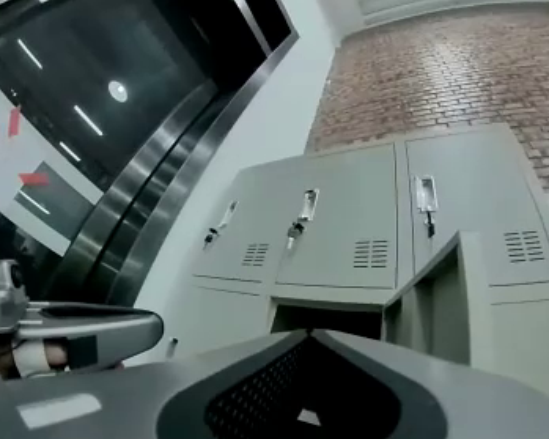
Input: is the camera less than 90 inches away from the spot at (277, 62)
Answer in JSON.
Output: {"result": true}
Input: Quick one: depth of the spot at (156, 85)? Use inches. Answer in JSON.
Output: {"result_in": 36.5}
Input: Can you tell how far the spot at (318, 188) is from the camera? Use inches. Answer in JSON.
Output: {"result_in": 25.3}
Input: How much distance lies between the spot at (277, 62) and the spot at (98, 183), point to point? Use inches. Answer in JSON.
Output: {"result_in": 47.1}
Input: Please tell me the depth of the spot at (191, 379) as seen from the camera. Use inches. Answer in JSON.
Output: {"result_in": 2.7}
